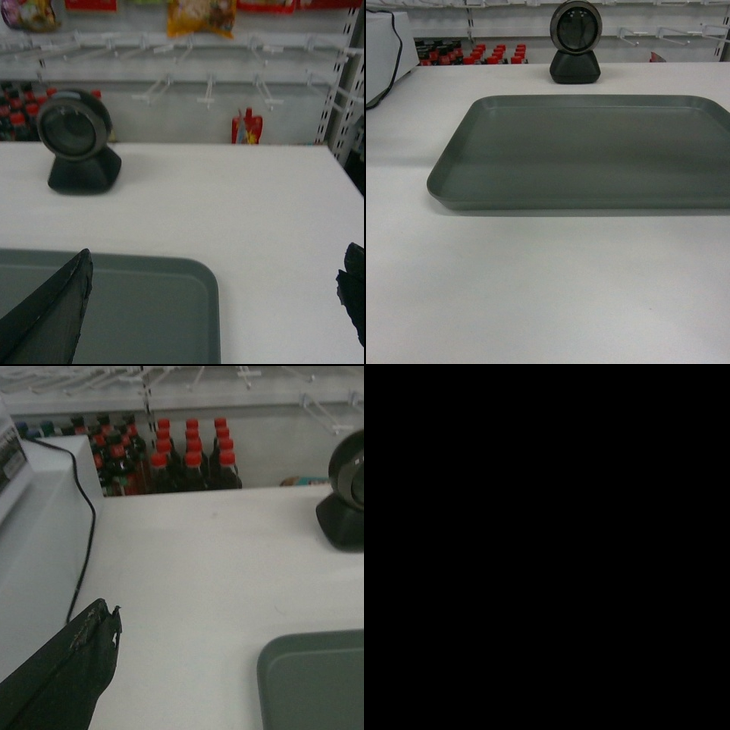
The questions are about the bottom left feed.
For the TCP to aim directly at the tray at pixel (337, 682), the required in-plane correction is 88 millimetres to the right and 184 millimetres down.
Seen from the camera, the tray at pixel (337, 682) lies at a depth of 285 millimetres.
